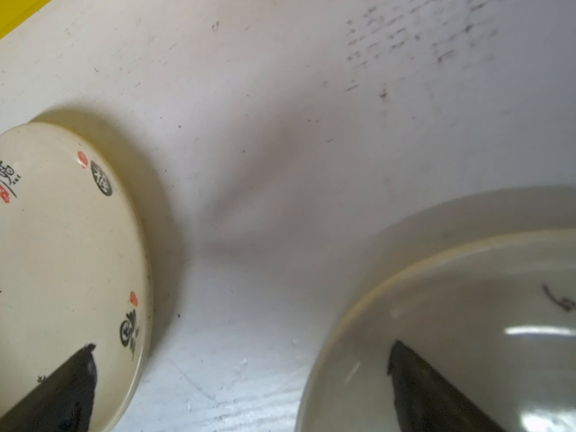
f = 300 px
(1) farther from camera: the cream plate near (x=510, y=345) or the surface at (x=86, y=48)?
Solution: the surface at (x=86, y=48)
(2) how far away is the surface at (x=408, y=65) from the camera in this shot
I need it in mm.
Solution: 105 mm
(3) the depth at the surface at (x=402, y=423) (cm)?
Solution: 9.8 cm
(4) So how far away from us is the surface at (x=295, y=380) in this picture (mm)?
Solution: 121 mm
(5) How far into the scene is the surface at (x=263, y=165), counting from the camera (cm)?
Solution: 11.9 cm
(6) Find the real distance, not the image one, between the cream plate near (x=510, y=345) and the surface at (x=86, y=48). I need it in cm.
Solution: 21.3 cm
